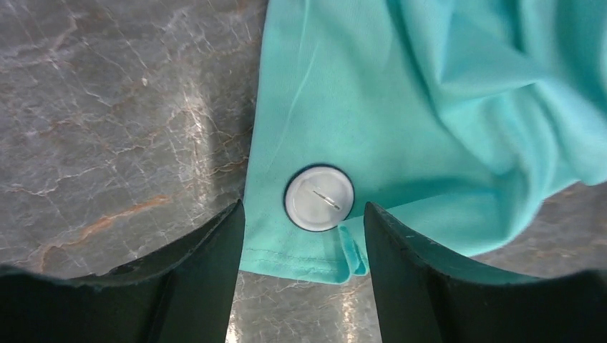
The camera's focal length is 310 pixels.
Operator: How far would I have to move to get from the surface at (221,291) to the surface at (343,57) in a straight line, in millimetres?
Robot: 129 mm
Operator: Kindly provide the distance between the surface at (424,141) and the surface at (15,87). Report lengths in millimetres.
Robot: 214 mm
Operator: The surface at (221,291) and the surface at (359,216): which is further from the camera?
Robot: the surface at (359,216)
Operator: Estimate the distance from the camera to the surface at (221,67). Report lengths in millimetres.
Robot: 160 mm
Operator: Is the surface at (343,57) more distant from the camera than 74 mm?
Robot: yes
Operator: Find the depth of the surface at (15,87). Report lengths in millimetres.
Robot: 147 mm
